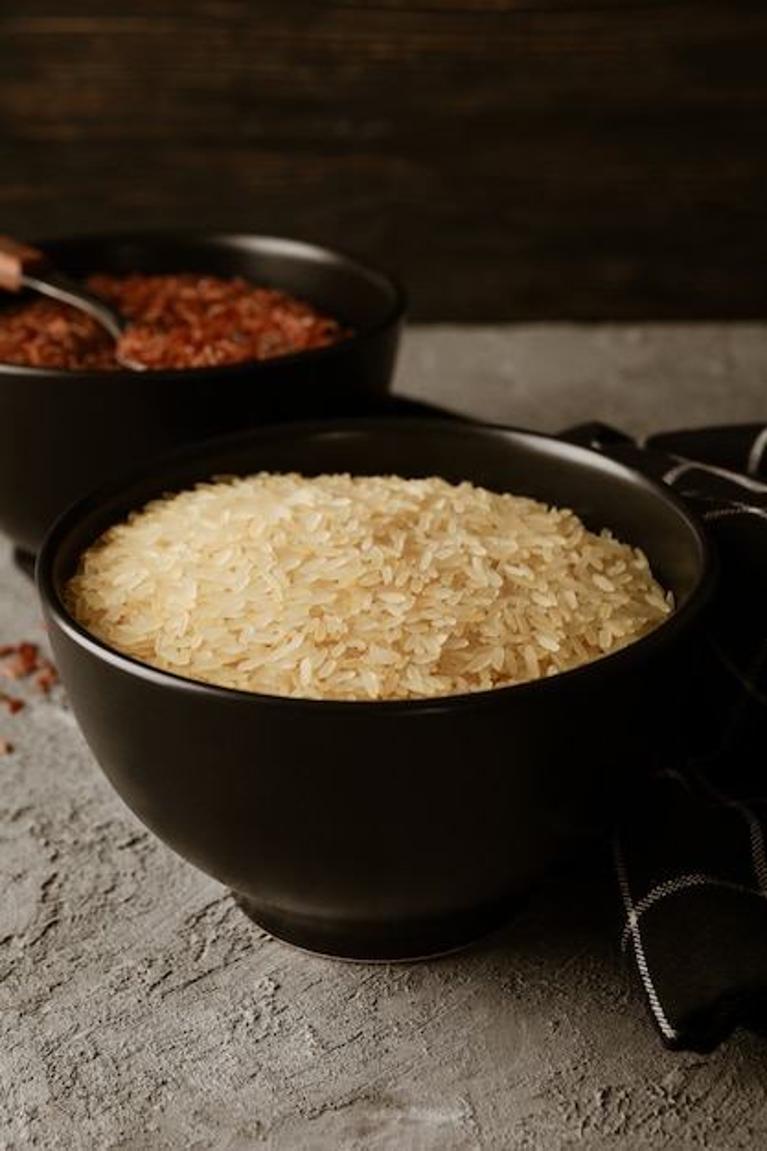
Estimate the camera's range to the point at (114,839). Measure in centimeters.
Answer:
55.7 cm
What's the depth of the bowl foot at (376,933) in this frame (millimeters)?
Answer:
502 mm
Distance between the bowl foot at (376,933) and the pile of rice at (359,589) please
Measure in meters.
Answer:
0.071 m
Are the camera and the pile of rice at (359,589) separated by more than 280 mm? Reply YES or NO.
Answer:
YES
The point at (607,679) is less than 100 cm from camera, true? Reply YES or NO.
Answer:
YES
